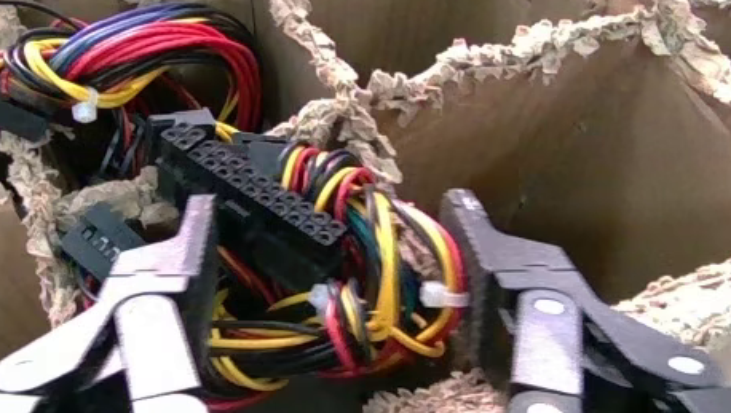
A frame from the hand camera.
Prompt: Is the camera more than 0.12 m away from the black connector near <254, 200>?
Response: yes

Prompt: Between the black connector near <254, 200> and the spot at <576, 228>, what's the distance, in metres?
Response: Straight line: 0.140 m.

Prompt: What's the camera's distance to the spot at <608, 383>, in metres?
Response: Approximately 0.110 m.

